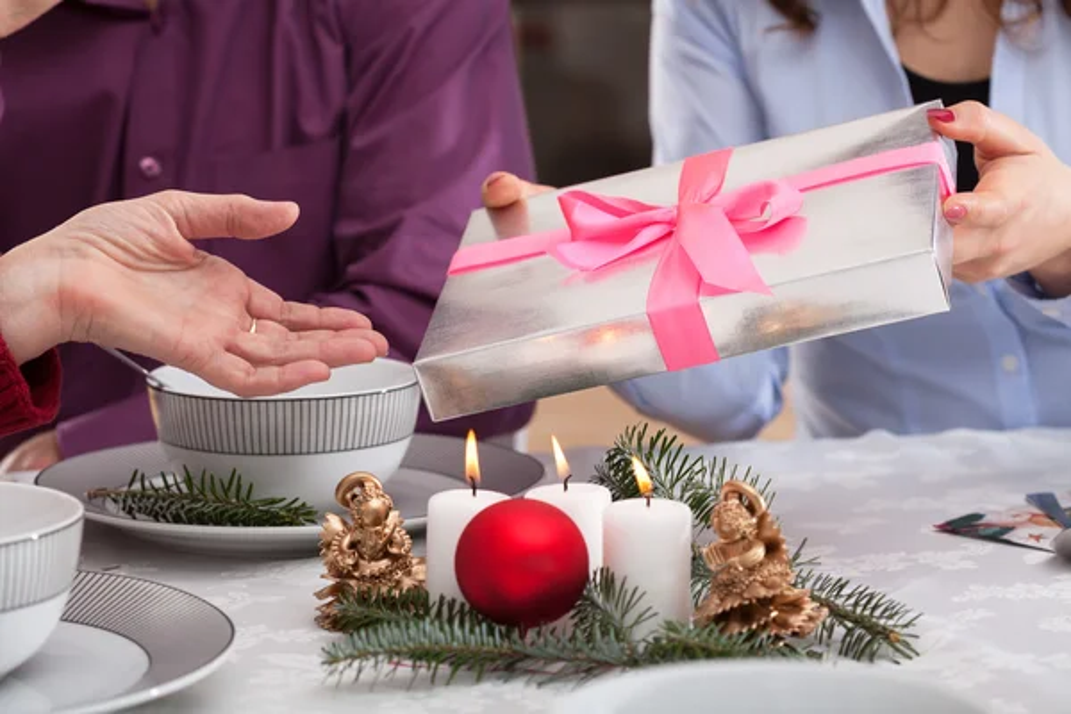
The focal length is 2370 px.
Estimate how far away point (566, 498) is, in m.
1.20
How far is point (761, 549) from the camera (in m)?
1.15
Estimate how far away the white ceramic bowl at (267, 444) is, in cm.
139.9
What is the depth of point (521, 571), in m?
1.15
